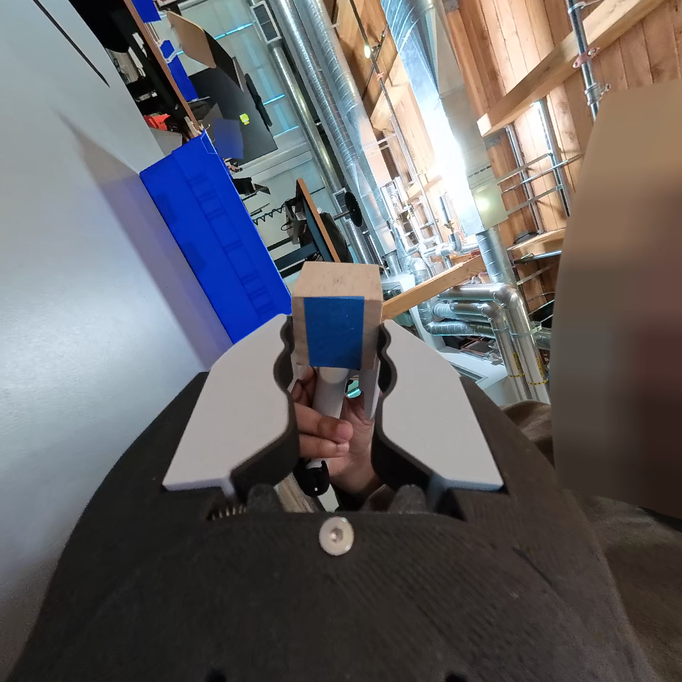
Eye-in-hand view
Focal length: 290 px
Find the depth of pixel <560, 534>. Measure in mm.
54 mm.
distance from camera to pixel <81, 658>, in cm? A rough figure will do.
4 cm.
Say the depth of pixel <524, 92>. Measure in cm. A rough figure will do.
219 cm.
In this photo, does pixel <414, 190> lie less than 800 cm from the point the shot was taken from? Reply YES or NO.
YES.
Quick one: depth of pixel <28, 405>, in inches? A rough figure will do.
4 in.
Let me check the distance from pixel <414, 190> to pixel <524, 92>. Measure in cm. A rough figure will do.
215 cm.
